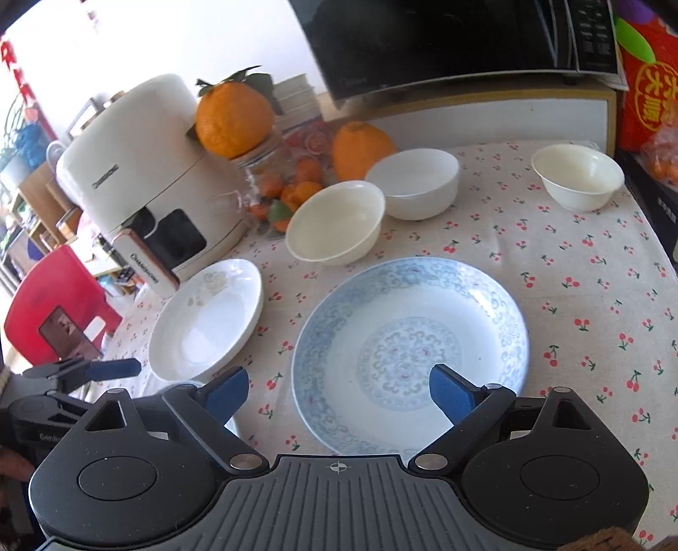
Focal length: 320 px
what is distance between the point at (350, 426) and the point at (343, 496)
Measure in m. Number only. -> 0.179
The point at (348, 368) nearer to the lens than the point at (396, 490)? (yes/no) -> No
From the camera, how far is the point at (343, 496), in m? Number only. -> 0.047
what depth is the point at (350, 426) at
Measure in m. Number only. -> 0.216
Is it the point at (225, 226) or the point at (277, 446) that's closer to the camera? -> point at (277, 446)
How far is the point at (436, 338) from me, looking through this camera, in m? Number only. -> 0.240
